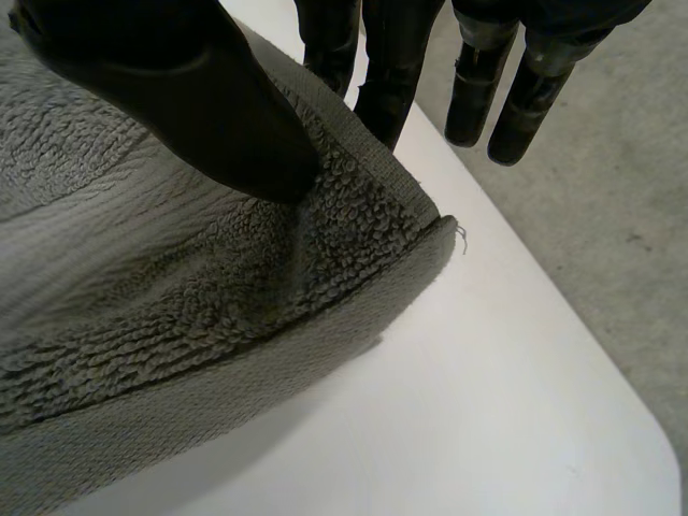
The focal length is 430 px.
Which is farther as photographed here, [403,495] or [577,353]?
[577,353]

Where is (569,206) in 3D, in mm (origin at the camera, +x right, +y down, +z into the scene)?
(285, -59, 523)

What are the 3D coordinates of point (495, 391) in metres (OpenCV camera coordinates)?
(0.124, 0.110, 0.338)

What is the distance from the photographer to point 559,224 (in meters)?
0.534

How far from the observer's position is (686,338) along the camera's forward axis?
477 mm

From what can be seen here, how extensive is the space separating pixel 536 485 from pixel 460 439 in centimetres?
8.1

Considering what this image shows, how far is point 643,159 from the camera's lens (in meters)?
0.467

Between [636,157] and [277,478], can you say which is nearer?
[277,478]

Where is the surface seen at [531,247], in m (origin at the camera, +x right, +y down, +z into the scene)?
(0.254, -0.009, 0.560)

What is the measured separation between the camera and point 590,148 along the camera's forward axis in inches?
19.52

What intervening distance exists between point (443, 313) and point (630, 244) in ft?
0.970

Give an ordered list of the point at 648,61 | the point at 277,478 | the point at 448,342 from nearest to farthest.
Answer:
1. the point at 277,478
2. the point at 448,342
3. the point at 648,61

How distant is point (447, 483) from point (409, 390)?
0.191ft

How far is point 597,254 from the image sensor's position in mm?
515

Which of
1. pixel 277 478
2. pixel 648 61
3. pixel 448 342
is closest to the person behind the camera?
pixel 277 478

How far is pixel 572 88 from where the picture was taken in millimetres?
494

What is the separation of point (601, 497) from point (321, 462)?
0.285 metres

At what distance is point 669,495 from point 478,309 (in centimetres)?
28.9

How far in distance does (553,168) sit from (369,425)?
0.429m

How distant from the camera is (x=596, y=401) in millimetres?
443

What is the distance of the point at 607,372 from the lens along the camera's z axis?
0.501 metres

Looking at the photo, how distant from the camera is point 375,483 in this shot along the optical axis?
226mm

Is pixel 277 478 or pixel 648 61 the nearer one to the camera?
pixel 277 478
